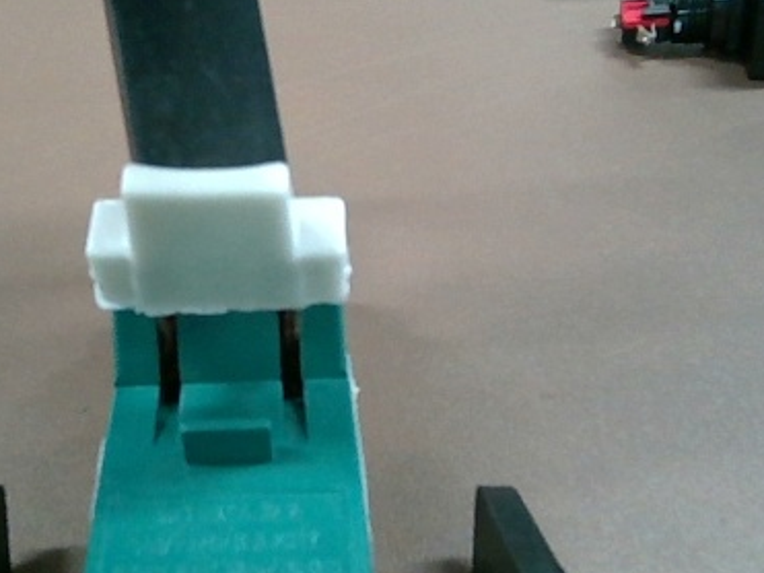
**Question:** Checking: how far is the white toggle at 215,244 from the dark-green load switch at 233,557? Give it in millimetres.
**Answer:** Roughly 46 millimetres in a straight line.

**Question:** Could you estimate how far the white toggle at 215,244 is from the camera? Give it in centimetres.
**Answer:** Estimated at 11.9 centimetres.

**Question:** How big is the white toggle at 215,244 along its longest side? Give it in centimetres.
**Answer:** It comes to about 4.1 centimetres.

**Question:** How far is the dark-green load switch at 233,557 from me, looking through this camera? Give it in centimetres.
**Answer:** Around 11.7 centimetres.

